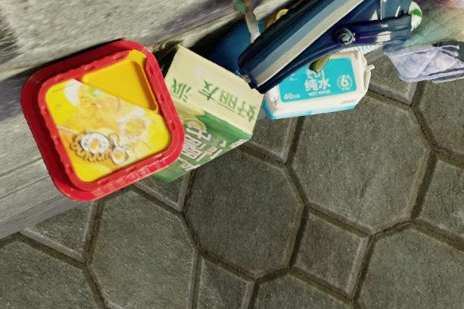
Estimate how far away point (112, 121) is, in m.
0.586
